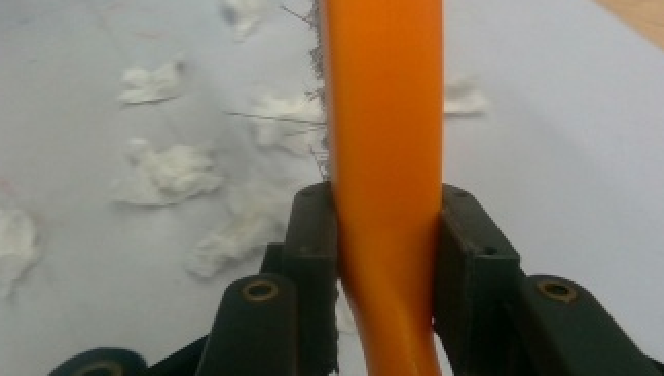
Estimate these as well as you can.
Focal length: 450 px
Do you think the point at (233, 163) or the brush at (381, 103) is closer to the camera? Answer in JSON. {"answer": "brush at (381, 103)"}
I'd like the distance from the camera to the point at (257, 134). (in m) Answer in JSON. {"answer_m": 0.260}
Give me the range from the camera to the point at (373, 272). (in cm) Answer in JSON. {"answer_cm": 9.1}
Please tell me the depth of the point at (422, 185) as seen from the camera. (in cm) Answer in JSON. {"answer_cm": 8.8}
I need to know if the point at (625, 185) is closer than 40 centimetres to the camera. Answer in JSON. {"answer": true}
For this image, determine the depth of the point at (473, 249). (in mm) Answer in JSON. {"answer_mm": 75}
